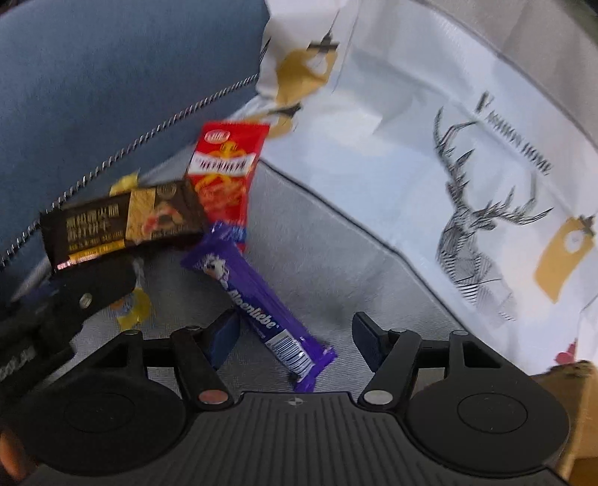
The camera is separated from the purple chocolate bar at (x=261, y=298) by 13.9 cm.
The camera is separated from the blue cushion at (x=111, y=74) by 14.1 cm.
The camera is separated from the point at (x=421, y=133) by 25.9 cm.
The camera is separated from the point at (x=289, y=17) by 21.1 cm.
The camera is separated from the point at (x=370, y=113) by 26.0 cm.
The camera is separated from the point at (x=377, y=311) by 16.6 cm.
